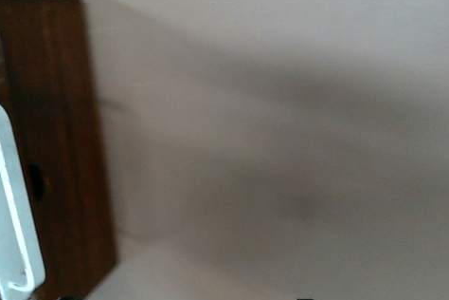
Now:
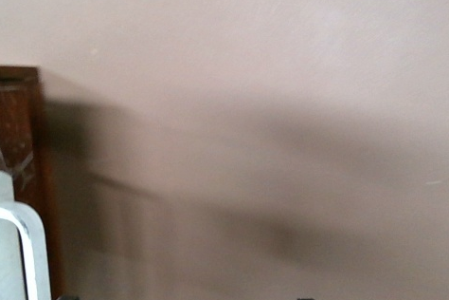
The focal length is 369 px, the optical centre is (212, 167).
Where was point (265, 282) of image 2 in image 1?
[314, 206]
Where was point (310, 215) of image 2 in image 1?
[367, 136]
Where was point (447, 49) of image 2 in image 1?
out of view
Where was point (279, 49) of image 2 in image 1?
out of view
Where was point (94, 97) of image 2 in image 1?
[140, 16]
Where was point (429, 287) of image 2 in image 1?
out of view
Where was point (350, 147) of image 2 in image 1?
[418, 62]
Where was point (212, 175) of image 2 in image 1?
[264, 96]
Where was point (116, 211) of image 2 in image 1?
[163, 137]
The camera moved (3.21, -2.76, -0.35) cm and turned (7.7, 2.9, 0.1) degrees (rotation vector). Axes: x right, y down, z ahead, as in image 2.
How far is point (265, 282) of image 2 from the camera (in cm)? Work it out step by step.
Same point in image 1: (314, 206)
Lens distortion: small
Corrected for the turn = (314, 206) rotated by (-7.7, -2.9, -0.1) degrees = (296, 256)
Parallax in x = 296 - 265 = 31 px
Pixels from centre = 296 - 212 = 84 px
Depth = (focal length · move right - pixels from centre · move ahead) / parallax = (369 · 3.21 - 84 · (-0.35)) / 31 = (1184.49 - (-29.4)) / 31 = 1213.89 / 31 = 39.2 cm
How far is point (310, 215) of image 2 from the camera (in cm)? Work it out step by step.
Same point in image 1: (367, 136)
Lens distortion: small
Corrected for the turn = (367, 136) rotated by (-7.7, -2.9, -0.1) degrees = (345, 186)
Parallax in x = 345 - 310 = 35 px
Pixels from centre = 345 - 212 = 133 px
Depth = (focal length · move right - pixels from centre · move ahead) / parallax = (369 · 3.21 - 133 · (-0.35)) / 35 = (1184.49 - (-46.55)) / 35 = 1231.04 / 35 = 35.2 cm
